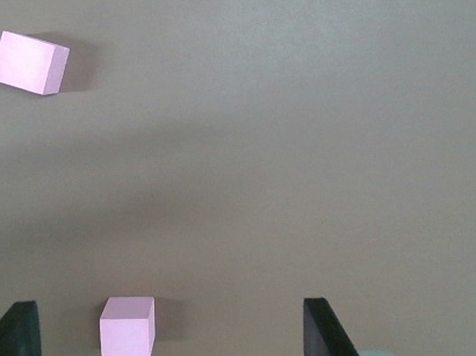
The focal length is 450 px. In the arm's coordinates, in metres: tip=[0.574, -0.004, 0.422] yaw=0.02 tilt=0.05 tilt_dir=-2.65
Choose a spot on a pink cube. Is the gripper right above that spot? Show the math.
Pink cube: at (30, 64)
Where the gripper would land: (206, 141)
Offset right in the picture ≈ -0.200 m
Offset up in the picture ≈ 0.100 m
Picture right, in the arm's axes = (cos(yaw), sin(yaw)) = (cos(0.02), sin(0.02)) = (1.000, 0.020)
Picture up, in the arm's axes = (-sin(yaw), cos(yaw)) = (-0.020, 1.000)
Move = offset right × picture right + offset up × picture up = -0.200 × (1.000, 0.020) + 0.100 × (-0.020, 1.000) = (-0.202, 0.096) m
Goal = tip + move = (0.574, -0.004) + (-0.202, 0.096) = (0.372, 0.092) m
Length of the move = √((-0.202)² + 0.096²) = 0.224 m
Lined up (within 0.02 m)? 0.224 ≥ 0.02, so no
